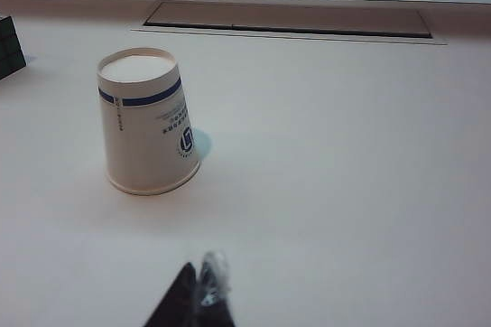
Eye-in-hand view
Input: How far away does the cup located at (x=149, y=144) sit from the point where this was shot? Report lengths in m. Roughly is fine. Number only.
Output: 0.28
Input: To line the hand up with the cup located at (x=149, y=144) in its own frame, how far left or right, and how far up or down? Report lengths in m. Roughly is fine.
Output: 0.05 to the left / 0.08 down
